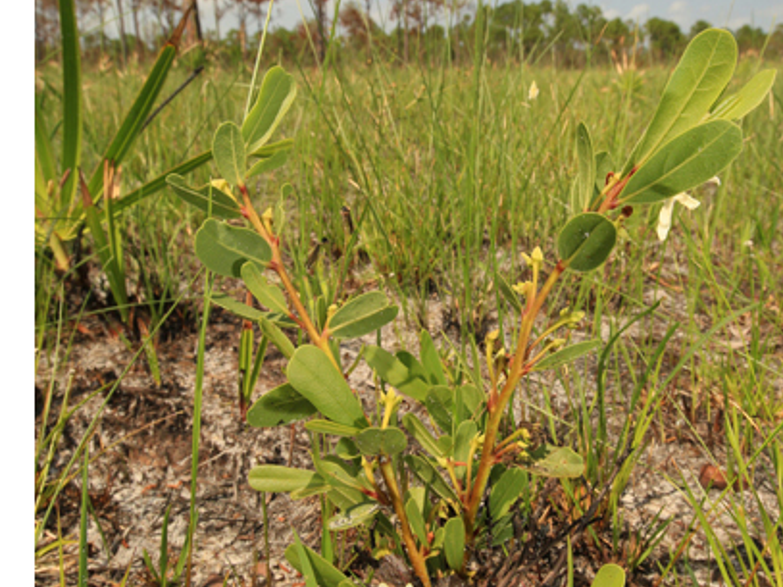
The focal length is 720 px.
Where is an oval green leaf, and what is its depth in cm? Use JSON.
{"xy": [689, 91], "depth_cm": 23.8}
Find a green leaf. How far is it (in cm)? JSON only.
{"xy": [68, 70], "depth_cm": 53.6}
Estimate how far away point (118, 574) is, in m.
0.398
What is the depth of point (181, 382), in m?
0.531
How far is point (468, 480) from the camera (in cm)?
30.5
